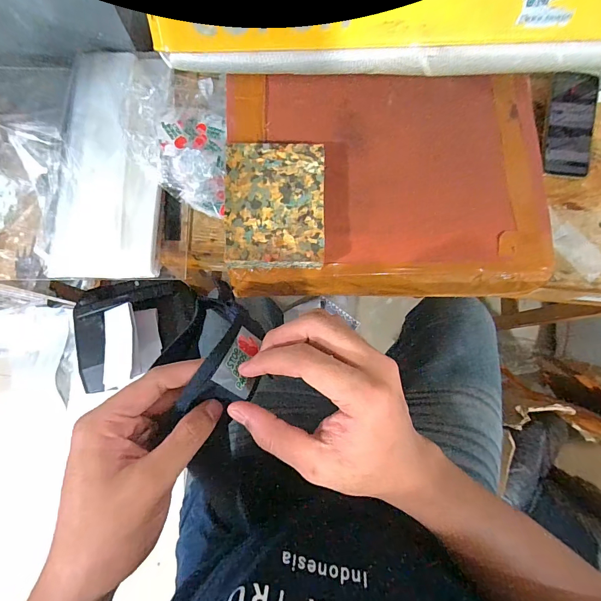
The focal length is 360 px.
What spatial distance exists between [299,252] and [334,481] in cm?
22.7

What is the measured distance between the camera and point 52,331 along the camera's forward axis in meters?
1.191

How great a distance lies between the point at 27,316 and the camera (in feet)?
3.877

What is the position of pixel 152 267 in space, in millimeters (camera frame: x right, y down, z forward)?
(-210, -47, 509)

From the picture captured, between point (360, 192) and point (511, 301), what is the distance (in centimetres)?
95.0

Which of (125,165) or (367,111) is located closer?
(367,111)

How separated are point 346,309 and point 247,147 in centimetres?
93.0

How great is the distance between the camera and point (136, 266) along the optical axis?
1.664ft

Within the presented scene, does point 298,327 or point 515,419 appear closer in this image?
point 298,327

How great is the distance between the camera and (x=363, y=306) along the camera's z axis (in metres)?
1.267

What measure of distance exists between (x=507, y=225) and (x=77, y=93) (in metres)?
0.639

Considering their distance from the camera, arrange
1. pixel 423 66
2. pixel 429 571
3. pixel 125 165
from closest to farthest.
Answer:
pixel 423 66, pixel 429 571, pixel 125 165

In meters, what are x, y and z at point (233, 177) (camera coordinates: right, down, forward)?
(-0.074, -0.134, 0.392)

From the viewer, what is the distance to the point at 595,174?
599 mm

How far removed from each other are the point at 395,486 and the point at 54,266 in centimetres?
52.0

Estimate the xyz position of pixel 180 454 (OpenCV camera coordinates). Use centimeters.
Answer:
(-7.6, 9.7, 22.8)

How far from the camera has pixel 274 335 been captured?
0.257 m

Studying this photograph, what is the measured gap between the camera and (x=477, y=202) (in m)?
0.433

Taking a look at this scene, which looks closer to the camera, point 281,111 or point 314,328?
point 314,328

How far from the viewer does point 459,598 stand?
0.264 m

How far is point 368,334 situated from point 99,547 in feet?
3.771

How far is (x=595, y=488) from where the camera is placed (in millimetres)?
921

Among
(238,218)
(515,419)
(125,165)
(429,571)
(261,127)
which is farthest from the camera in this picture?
(515,419)
